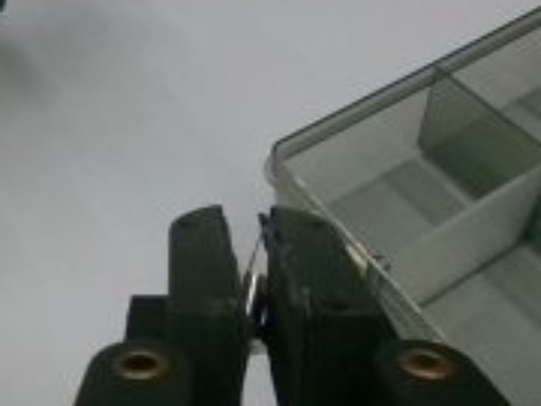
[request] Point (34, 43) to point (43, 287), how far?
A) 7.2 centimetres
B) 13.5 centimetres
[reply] B) 13.5 centimetres
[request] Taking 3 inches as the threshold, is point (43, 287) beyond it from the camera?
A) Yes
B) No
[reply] A) Yes
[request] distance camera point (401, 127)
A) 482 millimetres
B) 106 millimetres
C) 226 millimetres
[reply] C) 226 millimetres
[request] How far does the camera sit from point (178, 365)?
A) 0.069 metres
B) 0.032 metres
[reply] A) 0.069 metres
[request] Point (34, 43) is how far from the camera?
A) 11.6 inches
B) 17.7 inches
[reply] A) 11.6 inches
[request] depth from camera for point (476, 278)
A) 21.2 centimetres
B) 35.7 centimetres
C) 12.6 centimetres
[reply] A) 21.2 centimetres
